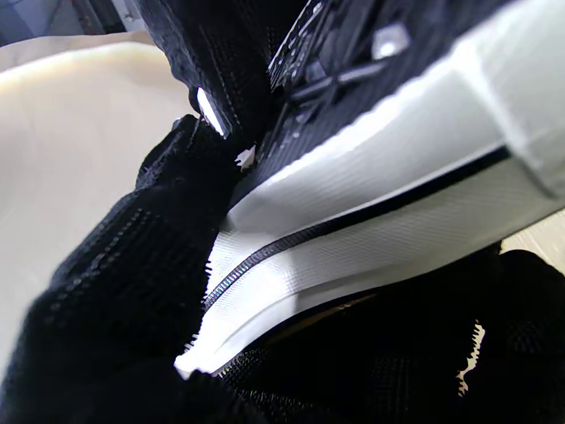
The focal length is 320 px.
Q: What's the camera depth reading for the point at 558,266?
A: 209 mm
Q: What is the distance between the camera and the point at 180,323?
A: 67 mm
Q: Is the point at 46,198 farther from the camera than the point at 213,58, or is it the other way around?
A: the point at 46,198
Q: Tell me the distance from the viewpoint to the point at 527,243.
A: 233 mm
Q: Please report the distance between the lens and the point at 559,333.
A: 85 mm
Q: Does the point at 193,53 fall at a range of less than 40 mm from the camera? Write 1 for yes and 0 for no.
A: 0
